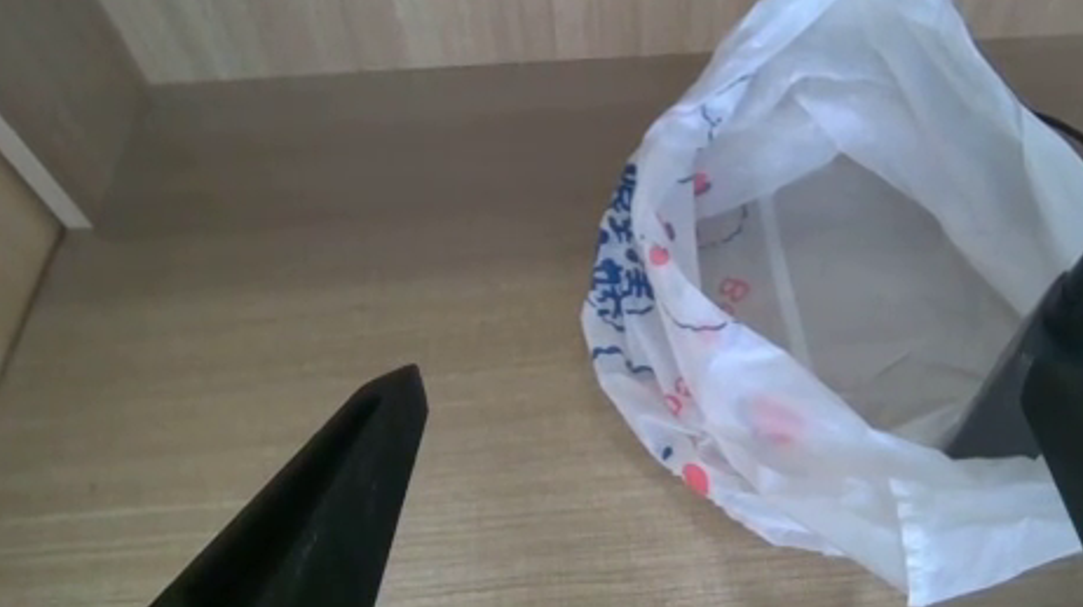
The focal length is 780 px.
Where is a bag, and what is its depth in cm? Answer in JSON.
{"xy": [854, 209], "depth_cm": 45.9}
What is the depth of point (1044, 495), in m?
0.286
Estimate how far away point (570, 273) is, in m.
0.431
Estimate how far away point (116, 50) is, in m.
0.484
